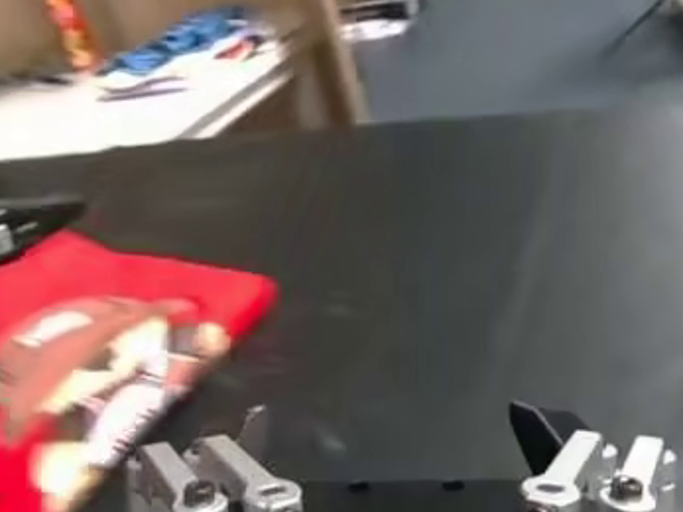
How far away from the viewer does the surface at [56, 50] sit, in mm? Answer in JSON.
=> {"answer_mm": 1943}
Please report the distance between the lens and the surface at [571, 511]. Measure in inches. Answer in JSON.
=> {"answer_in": 5.7}
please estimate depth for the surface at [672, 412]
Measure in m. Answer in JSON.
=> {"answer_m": 0.274}
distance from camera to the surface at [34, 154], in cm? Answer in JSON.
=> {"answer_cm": 92.5}
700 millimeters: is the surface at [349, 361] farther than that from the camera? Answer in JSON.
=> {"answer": false}
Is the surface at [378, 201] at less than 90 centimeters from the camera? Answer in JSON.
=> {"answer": true}
